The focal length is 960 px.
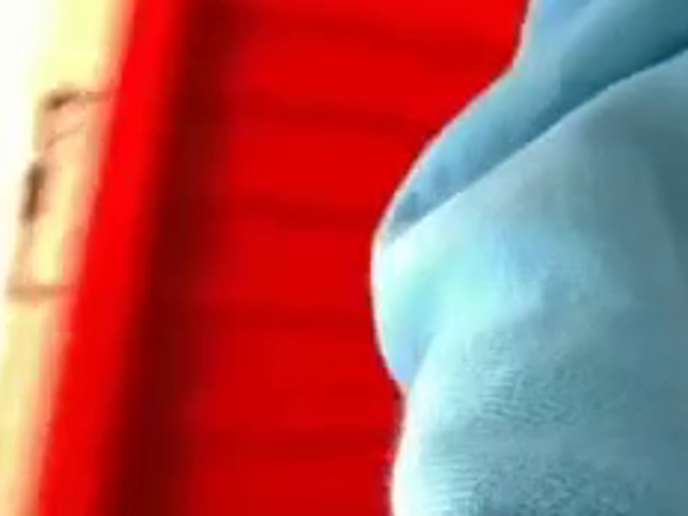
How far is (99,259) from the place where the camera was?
0.798ft

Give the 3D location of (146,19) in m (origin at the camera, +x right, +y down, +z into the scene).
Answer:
(-0.050, -0.063, 0.272)

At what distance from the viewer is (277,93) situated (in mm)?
279

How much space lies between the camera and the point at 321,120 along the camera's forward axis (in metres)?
0.28

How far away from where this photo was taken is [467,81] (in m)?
0.29

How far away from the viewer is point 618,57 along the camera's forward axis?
0.352 ft

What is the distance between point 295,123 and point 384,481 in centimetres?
10.2

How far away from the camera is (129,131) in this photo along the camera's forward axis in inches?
10.17

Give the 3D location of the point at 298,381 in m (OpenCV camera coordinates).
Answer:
(-0.010, 0.030, 0.244)

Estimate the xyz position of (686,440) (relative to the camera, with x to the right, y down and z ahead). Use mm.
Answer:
(28, 15, 75)

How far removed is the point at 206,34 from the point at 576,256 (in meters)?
0.21

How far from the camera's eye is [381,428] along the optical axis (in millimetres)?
241

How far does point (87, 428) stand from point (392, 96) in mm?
124

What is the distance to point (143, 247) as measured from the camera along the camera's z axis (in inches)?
9.80

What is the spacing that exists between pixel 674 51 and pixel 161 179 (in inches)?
6.69

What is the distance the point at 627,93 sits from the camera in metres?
0.10
